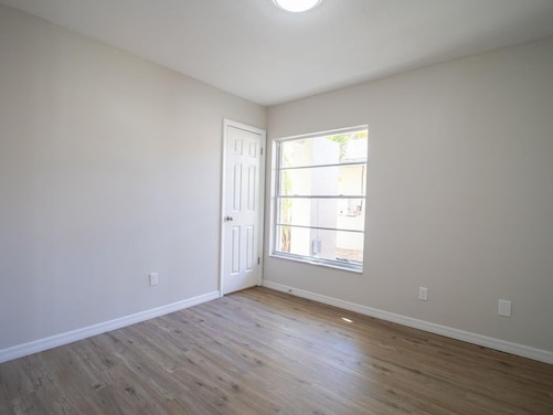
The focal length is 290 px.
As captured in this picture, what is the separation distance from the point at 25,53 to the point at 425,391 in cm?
374

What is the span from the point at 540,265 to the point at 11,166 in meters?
4.15

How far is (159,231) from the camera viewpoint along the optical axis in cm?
307

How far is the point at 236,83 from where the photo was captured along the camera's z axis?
11.2 feet

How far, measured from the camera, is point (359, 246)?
3.45 meters

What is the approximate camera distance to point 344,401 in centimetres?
183

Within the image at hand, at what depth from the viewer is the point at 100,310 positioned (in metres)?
2.64

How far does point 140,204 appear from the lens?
2.91m

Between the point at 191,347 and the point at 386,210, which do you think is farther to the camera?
the point at 386,210

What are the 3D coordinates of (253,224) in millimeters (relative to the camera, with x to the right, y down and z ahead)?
(-329, 244, 4139)

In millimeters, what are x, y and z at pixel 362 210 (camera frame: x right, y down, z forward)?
(990, 34, 3395)

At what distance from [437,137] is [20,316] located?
385cm

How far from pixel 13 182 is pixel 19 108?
0.56 m

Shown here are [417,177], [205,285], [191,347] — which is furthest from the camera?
[205,285]

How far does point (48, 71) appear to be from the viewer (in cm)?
231

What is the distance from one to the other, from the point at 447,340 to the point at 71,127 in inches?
149

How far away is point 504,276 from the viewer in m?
2.50

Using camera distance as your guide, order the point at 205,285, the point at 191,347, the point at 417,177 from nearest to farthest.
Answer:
1. the point at 191,347
2. the point at 417,177
3. the point at 205,285

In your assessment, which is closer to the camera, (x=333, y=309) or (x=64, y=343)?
(x=64, y=343)

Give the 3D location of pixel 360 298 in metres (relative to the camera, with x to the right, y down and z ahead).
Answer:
(0.94, 1.03, 3.30)

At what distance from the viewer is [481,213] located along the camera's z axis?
8.56 ft

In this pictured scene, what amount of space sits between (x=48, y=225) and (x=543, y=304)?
400 cm
